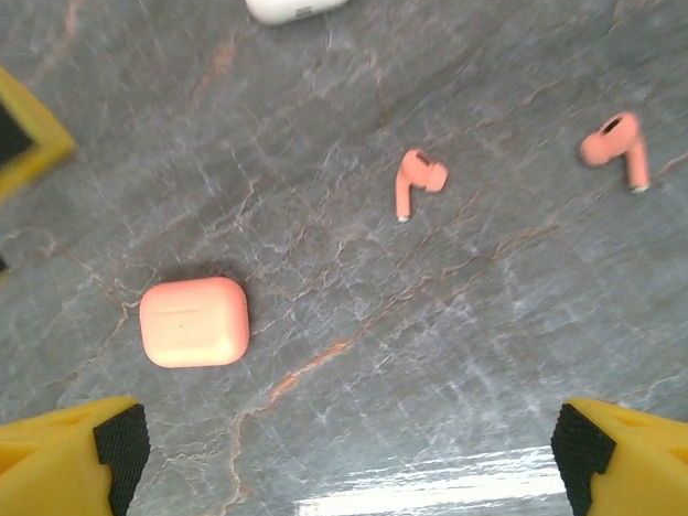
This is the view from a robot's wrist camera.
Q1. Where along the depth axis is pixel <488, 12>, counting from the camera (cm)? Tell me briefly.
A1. Pixel <488, 12> lies at roughly 19.7 cm from the camera.

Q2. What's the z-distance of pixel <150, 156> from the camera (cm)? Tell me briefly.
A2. The distance between the lens and pixel <150, 156> is 24.8 cm.

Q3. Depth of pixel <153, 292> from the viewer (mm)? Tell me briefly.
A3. Relative to the camera, pixel <153, 292> sits at a depth of 226 mm.

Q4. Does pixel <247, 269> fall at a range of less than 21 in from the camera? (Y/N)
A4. Y

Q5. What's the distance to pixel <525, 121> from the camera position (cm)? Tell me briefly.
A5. From the lens, pixel <525, 121> is about 19.3 cm away.

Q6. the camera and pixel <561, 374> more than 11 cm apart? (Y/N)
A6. Y

